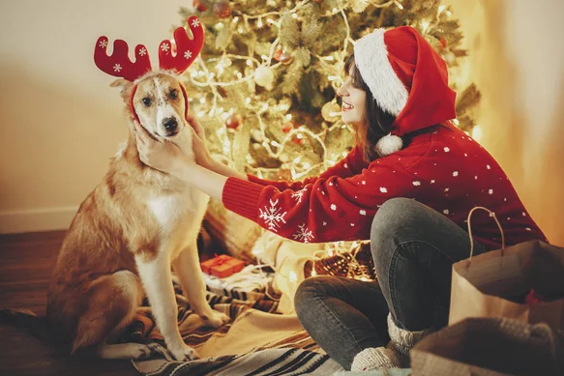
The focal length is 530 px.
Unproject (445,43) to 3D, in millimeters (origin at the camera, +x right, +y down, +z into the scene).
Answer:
(675, -599, 2177)

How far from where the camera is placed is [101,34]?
2874 millimetres

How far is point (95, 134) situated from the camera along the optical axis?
9.93ft

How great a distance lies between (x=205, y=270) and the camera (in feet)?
7.94

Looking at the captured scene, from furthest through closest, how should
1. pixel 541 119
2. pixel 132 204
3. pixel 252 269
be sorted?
1. pixel 252 269
2. pixel 541 119
3. pixel 132 204

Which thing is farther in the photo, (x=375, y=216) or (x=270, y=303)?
(x=270, y=303)

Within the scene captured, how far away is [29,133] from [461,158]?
8.03 feet

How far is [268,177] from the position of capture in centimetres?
243

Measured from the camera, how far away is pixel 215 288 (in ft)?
7.54

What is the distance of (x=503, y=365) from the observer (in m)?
1.03

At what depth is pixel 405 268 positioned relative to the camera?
51.6 inches

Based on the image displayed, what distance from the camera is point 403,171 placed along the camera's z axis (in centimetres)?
140

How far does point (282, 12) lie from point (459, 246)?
1252 mm

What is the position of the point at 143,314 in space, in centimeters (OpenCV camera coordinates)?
(-54, 50, 207)

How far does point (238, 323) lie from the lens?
202 centimetres

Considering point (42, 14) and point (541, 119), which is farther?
point (42, 14)

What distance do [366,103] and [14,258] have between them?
2.05m

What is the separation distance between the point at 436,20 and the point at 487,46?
1.22 ft

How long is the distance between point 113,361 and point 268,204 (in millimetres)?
822

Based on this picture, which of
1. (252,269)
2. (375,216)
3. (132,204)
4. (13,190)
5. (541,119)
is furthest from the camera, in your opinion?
(13,190)

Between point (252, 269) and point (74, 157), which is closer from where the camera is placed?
point (252, 269)

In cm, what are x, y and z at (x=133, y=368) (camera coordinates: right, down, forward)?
(-50, 61, 177)

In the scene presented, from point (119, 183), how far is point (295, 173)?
0.84m
